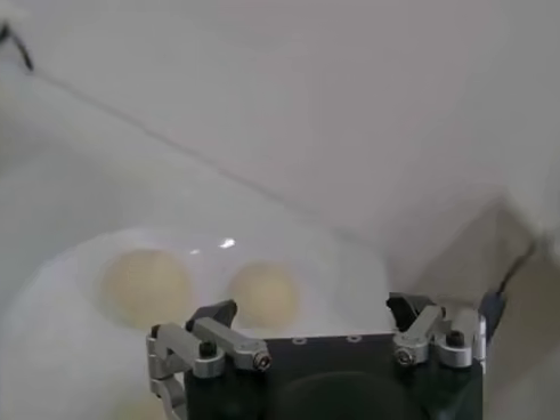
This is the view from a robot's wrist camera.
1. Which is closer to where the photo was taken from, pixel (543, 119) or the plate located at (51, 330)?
the plate located at (51, 330)
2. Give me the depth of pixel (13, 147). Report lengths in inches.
19.3 in
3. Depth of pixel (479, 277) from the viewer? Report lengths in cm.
67.2 cm
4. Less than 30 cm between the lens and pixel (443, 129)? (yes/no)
no
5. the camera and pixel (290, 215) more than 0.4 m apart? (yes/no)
yes
